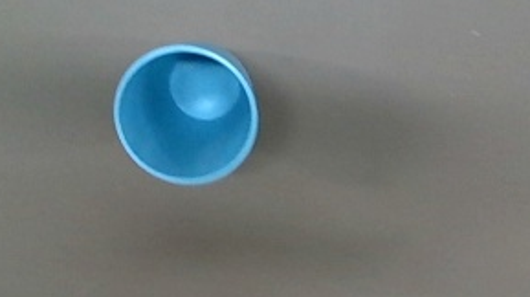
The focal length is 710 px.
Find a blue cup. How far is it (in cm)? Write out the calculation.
Position in the image: (184, 103)
Opposite edges: (114, 114), (257, 114)
Apparent span = 257 - 114 = 143 px
Actual span: about 9.1 cm
Depth = focal length * actual span / apparent span = 710 * 9.1 / 143 = 45.2 cm
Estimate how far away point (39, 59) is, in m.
0.479
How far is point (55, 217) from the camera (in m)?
0.520
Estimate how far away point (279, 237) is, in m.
0.532
